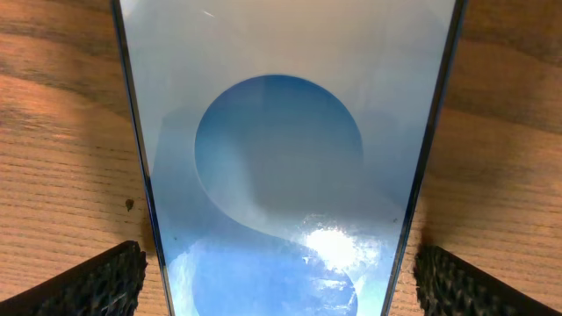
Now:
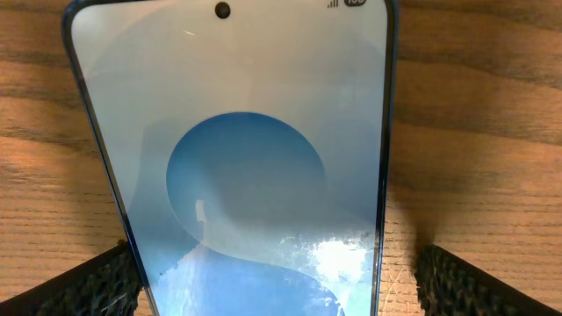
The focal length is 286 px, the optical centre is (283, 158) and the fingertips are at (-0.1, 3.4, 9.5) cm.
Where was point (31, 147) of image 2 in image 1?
[46, 93]
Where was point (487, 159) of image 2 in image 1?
[520, 152]
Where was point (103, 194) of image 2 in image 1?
[116, 150]
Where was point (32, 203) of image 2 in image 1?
[42, 152]
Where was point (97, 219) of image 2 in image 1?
[108, 176]
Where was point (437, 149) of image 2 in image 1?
[469, 136]
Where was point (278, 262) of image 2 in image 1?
[298, 240]
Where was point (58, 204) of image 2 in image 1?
[69, 155]
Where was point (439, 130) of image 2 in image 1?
[474, 116]
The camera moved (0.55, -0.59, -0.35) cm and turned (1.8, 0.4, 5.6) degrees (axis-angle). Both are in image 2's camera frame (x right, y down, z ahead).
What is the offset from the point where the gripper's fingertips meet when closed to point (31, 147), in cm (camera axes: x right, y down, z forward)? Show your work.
In image 1: (46, 93)
Lens distortion: small
Corrected for the turn = (46, 93) rotated by (-1.8, -0.4, -5.6) degrees = (39, 125)
Parallax in y = 125 − 147 = -22 px
Pixels from centre = 125 − 158 = -33 px
Depth = (focal length × move down − pixels from centre × move ahead) ÷ parallax = (286 × (-0.59) − (-33) × (-0.35)) ÷ (-22) = (-168.74 − 11.55) ÷ (-22) = -180.29 ÷ (-22) = 8.2 cm
Right of the camera = (x − centre x) × depth ÷ focal length = (31 − 283) × 8.2 ÷ 286 = -7.2 cm
Down from the camera = (y − centre y) × depth ÷ focal length = (147 − 158) × 8.2 ÷ 286 = -0.3 cm
From the fingertips = (right, down, depth) − fingertips = (-7.2, -0.3, 8.2) − (-0.1, 3.4, 9.5) = (-7.1, -3.7, -1.3) cm
Would closing now pinch that exact spot? no
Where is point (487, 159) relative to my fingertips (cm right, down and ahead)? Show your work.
In image 1: (520, 152)
Lens distortion: small
Corrected for the turn = (520, 152) rotated by (-1.8, -0.4, -5.6) degrees = (515, 138)
Parallax in x = 515 − 487 = 28 px
Pixels from centre = 515 − 283 = 232 px
Depth = (focal length × move right − pixels from centre × move ahead) ÷ parallax = (286 × 0.55 − 232 × (-0.35)) ÷ 28 = (157.3 − (-81.2)) ÷ 28 = 238.5 ÷ 28 = 8.5 cm
Right of the camera = (x − centre x) × depth ÷ focal length = (487 − 283) × 8.5 ÷ 286 = 6.1 cm
Down from the camera = (y − centre y) × depth ÷ focal length = (159 − 158) × 8.5 ÷ 286 = 0.0 cm
From the fingertips = (right, down, depth) − fingertips = (6.1, 0.0, 8.5) − (-0.1, 3.4, 9.5) = (6.2, -3.4, -1.0) cm
Would closing now pinch that exact spot? no
